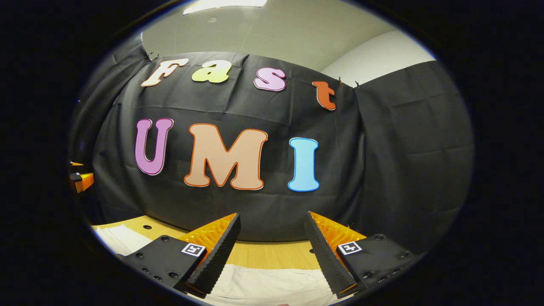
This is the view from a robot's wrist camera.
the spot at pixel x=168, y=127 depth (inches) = 19.4
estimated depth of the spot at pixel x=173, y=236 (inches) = 15.8
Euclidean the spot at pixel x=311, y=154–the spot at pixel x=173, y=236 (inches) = 33.7
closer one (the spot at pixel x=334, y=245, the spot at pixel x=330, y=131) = spot at pixel x=334, y=245
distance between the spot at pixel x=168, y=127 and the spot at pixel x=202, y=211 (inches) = 18.7
